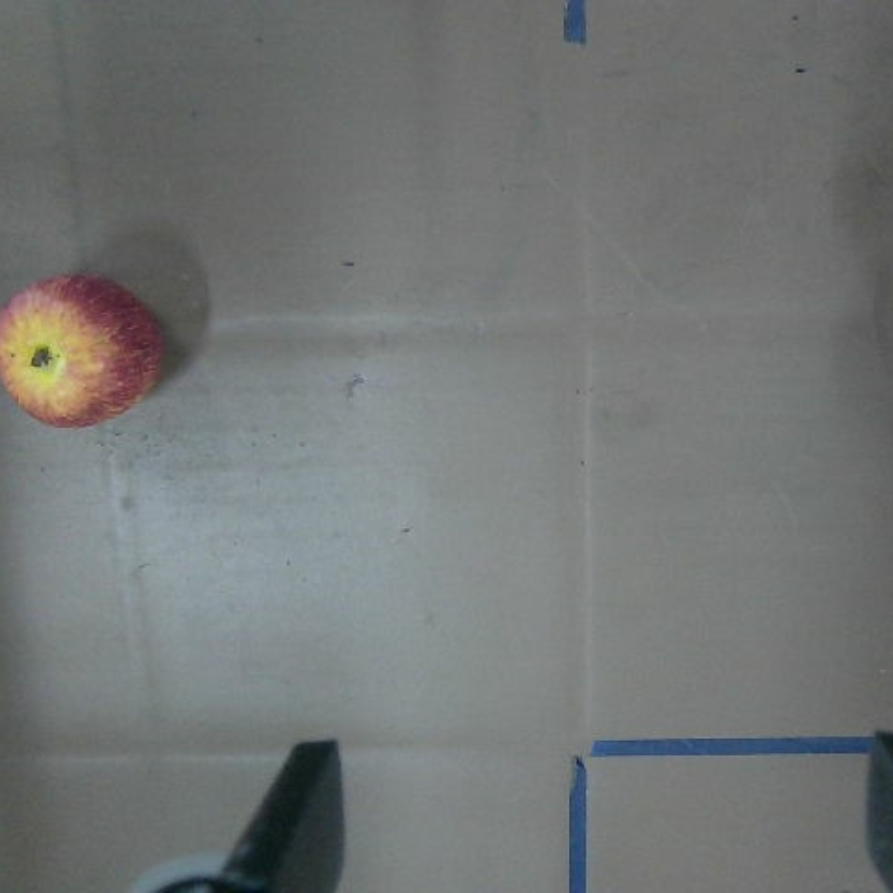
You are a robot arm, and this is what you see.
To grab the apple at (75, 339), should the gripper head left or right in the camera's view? Left.
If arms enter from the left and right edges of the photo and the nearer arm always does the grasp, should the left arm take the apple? Yes.
